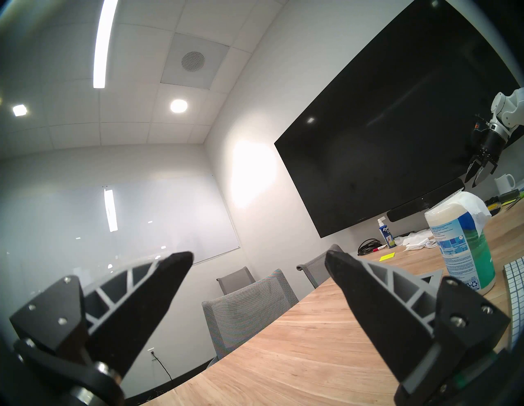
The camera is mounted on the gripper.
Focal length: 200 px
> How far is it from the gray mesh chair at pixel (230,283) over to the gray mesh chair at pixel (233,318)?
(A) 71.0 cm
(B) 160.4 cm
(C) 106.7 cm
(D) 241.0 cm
B
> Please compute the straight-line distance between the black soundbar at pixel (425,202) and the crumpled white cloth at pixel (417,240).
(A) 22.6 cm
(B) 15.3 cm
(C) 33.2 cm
A
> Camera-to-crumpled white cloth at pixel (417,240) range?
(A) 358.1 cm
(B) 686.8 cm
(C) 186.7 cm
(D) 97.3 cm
D
